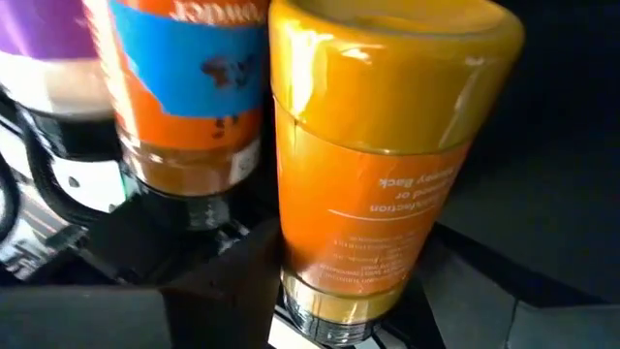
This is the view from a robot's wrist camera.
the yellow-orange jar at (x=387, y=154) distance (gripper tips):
6 centimeters
